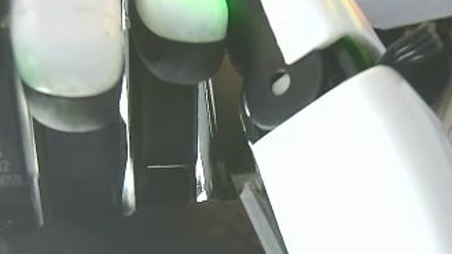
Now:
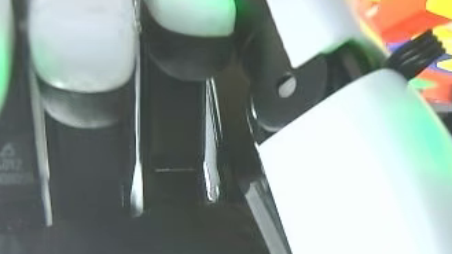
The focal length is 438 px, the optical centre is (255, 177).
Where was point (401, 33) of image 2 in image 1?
out of view
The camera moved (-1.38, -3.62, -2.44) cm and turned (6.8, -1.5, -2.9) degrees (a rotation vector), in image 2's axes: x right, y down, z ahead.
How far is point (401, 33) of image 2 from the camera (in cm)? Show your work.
Same point in image 1: out of view, so can't triangulate
Depth by eye ~ 20.5 cm
